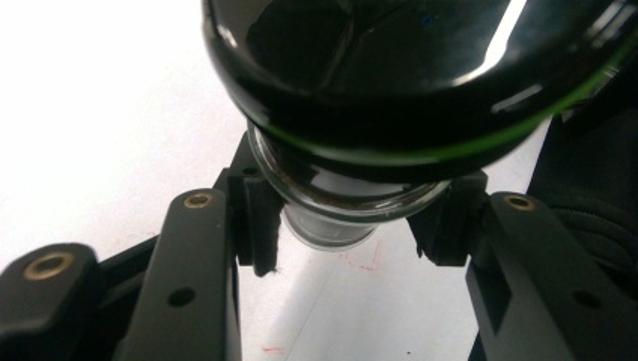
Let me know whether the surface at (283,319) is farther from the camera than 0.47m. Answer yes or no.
No.
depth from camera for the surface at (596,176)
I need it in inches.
Roughly 10.1in.
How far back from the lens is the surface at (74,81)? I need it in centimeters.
Roughly 23.5cm.
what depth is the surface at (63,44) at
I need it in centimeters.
Roughly 24.1cm.
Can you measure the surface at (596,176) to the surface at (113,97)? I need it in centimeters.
Roughly 37.3cm.
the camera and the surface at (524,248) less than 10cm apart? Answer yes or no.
Yes.
